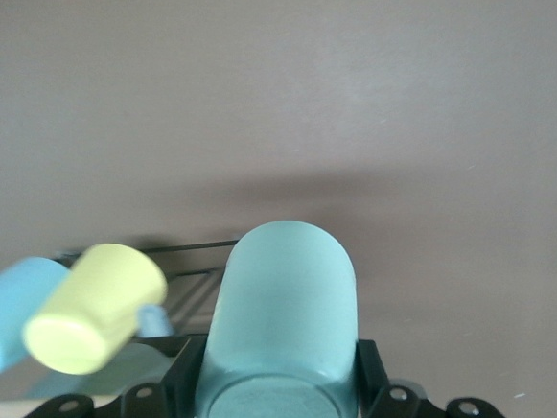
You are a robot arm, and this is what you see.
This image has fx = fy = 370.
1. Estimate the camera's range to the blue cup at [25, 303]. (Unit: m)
0.289 meters
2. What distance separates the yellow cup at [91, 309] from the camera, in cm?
25.8 centimeters
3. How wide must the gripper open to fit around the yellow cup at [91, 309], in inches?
2.6 inches
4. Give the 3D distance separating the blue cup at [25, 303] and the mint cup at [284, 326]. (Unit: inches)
10.7 inches
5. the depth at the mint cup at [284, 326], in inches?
5.0 inches
